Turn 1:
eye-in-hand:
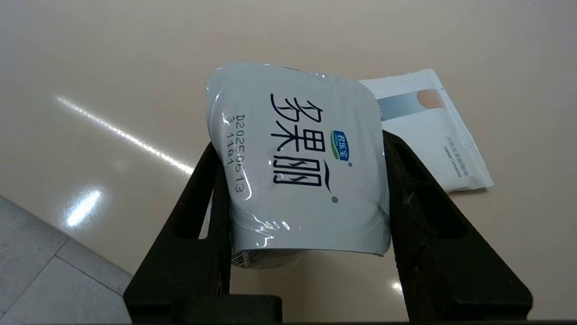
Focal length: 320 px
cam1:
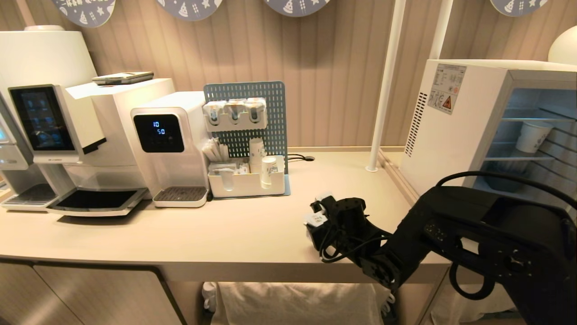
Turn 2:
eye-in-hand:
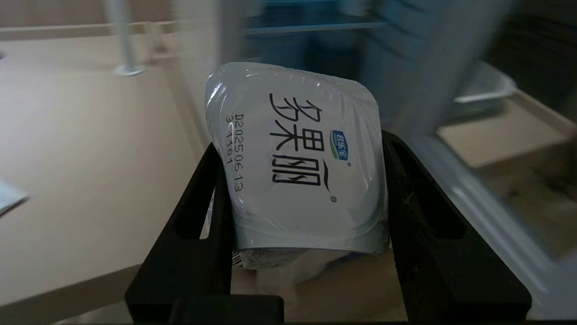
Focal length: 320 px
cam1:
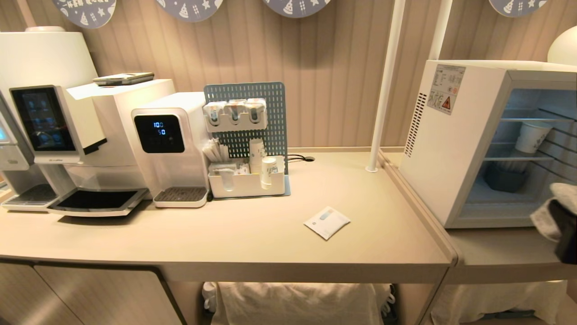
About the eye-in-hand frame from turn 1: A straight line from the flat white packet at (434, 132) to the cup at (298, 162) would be 16.1 cm long.
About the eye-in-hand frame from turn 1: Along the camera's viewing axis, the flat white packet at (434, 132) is 22.5 cm out.
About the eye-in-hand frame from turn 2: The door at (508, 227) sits 44.6 cm from the camera.
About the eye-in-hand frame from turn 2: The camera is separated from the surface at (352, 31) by 59.2 cm.
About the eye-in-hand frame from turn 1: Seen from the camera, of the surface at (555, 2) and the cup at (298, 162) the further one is the surface at (555, 2).
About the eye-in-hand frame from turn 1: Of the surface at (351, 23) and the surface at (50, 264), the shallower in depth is the surface at (351, 23).
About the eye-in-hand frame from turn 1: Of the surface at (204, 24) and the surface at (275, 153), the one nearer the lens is the surface at (275, 153).
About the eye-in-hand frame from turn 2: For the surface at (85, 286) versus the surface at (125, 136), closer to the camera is the surface at (85, 286).
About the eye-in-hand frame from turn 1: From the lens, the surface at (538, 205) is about 22.0 cm away.
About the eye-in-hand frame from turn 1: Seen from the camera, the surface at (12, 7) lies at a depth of 23.1 cm.
